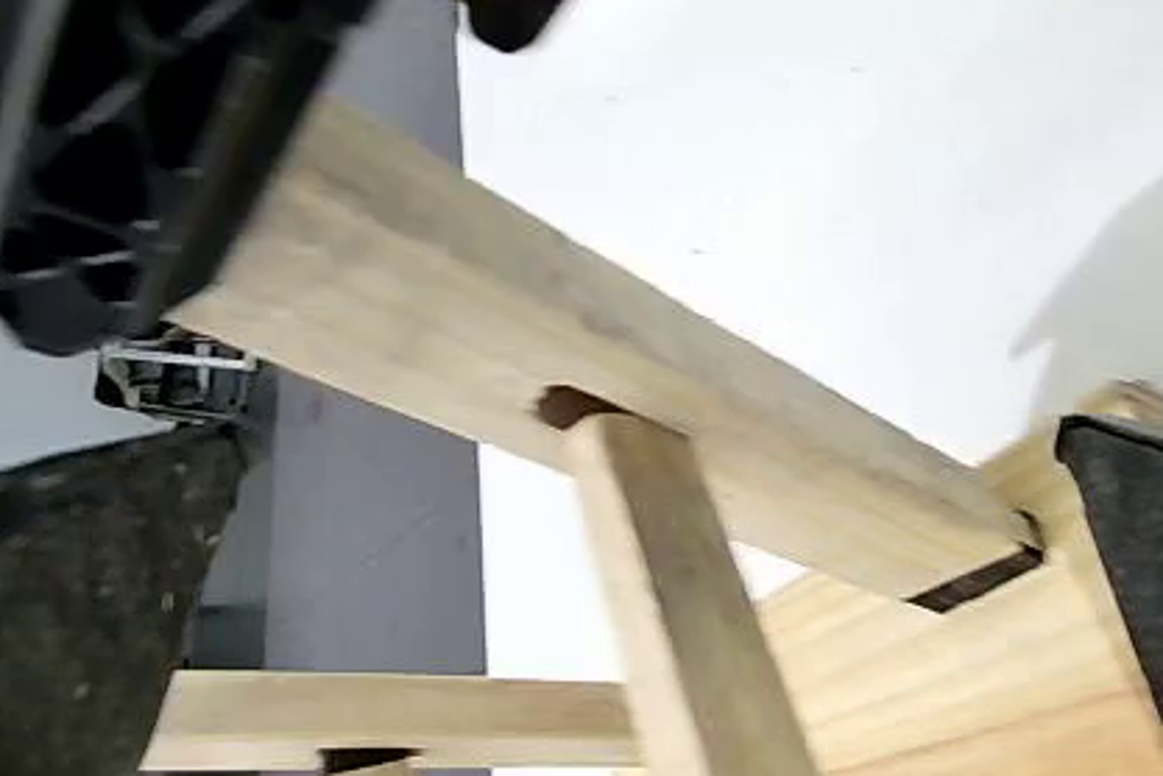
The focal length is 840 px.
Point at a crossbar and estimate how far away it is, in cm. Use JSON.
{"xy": [693, 757], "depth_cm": 10.8}
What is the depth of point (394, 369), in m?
0.121
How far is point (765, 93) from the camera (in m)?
0.359
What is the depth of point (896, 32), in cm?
30.3
